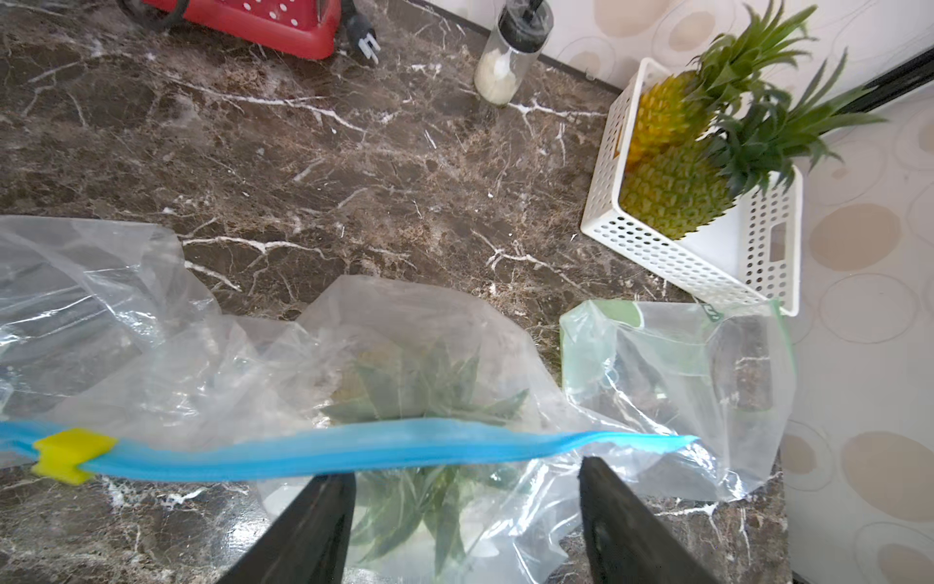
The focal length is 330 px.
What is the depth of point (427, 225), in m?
0.408
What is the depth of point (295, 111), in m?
0.383
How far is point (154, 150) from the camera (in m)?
0.331
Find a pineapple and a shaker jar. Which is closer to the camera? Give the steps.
Pineapple: pixel (679, 106), depth ≈ 41.7 cm
Shaker jar: pixel (520, 33), depth ≈ 37.5 cm
Comparison: 37.5 < 41.7
Closer: shaker jar
